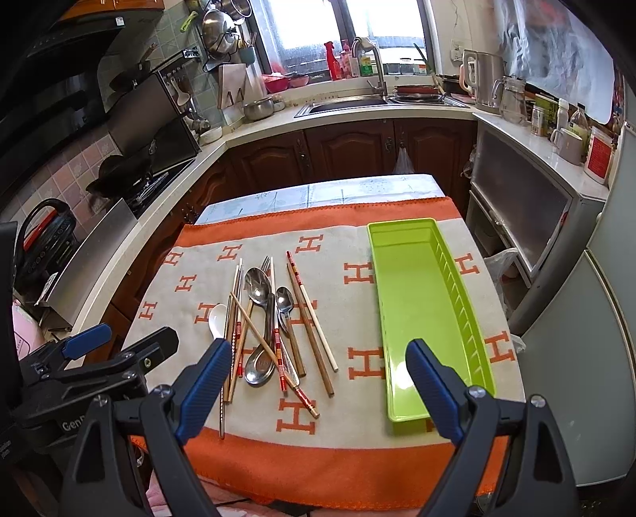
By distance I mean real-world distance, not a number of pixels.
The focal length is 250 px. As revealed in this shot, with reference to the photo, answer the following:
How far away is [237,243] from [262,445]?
14.98 inches

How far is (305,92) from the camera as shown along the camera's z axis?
1096 millimetres

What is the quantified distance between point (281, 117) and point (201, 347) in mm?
1041

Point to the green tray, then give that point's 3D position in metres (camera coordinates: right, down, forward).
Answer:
(421, 302), at (0.140, 0.039, 0.308)

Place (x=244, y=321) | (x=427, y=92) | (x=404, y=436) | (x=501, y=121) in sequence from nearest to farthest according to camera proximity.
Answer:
1. (x=404, y=436)
2. (x=244, y=321)
3. (x=501, y=121)
4. (x=427, y=92)

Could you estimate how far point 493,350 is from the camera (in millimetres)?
231

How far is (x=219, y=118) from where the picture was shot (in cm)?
91.7

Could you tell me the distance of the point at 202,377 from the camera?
8.4cm

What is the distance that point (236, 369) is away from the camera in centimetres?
29.3

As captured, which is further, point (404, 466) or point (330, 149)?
point (330, 149)

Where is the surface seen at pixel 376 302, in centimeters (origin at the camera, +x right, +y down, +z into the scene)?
(7.9, 4.0, 32.6)

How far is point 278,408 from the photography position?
25.2cm

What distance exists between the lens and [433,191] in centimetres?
48.7

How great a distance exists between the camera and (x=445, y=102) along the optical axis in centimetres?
78.8

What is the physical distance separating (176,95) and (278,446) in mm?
1313

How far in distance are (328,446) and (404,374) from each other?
0.119 metres

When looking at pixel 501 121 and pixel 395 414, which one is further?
pixel 501 121

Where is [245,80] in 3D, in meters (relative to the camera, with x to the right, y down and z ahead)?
(-0.388, -1.029, 0.952)
